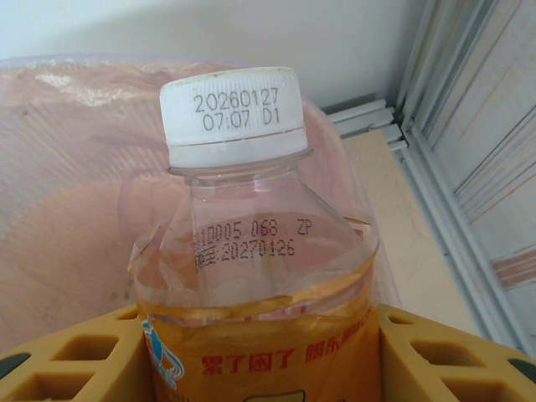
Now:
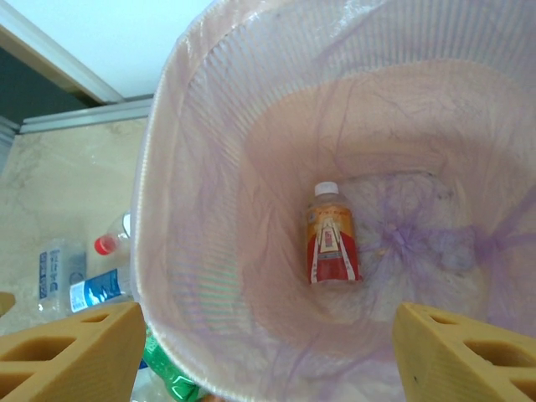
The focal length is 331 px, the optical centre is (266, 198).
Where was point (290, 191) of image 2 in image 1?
hidden
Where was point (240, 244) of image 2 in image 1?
out of view
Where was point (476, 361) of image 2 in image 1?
on the gripper
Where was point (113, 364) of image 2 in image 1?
on the gripper
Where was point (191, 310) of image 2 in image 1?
out of view
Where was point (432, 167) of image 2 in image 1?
hidden
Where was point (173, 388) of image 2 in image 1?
out of view
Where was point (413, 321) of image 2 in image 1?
on the gripper
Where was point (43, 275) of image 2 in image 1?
out of view
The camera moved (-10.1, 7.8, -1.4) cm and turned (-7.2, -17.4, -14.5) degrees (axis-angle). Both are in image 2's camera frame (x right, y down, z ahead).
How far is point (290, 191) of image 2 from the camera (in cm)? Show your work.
In image 1: hidden, so can't triangulate
Estimated depth ≈ 39.4 cm
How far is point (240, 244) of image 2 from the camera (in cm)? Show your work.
In image 1: out of view, so can't triangulate
Estimated depth ≈ 27.5 cm
